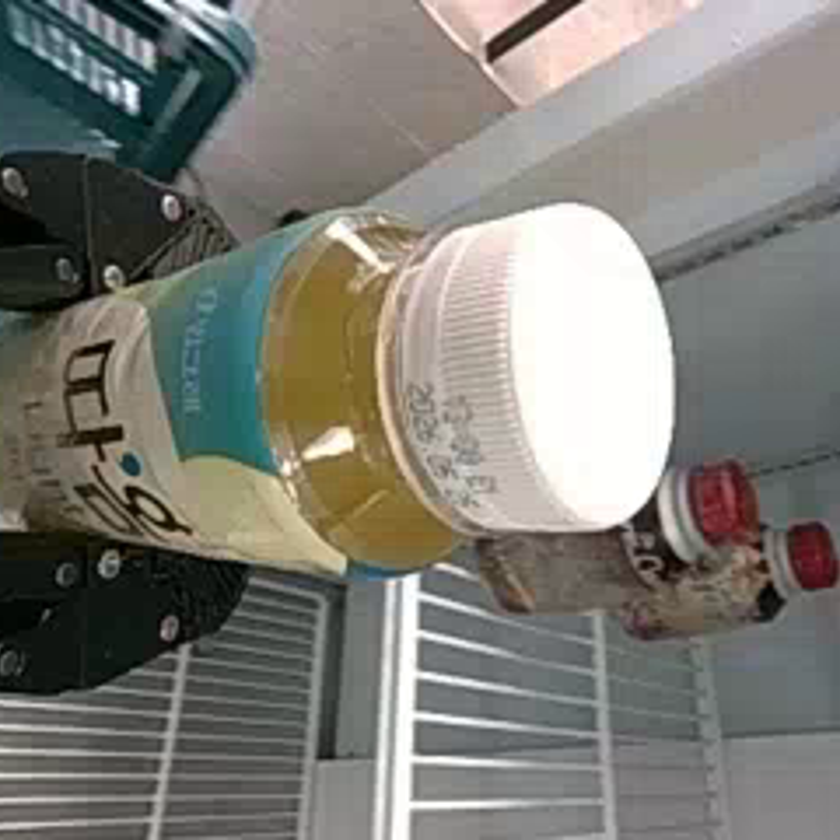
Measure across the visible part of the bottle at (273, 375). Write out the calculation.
Real span: about 4.7 cm
Opposite edges: (271, 237), (277, 566)
Span in the image = sqrt((277 - 271)^2 + (566 - 237)^2) = 329 px
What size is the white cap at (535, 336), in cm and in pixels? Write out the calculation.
Real span: about 3.8 cm
Opposite edges: (535, 211), (535, 530)
Span in the image = 530 - 211 = 319 px
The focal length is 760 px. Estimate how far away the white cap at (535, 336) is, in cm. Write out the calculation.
Distance from the camera = focal length * real span / span in the image = 760 * 3.8 / 319 = 9.1 cm
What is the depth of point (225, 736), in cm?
73.6
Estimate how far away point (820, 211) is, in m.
0.33
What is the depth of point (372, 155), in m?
1.29
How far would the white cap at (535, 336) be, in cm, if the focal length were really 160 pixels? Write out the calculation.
Distance from the camera = focal length * real span / span in the image = 160 * 3.8 / 319 = 1.9 cm
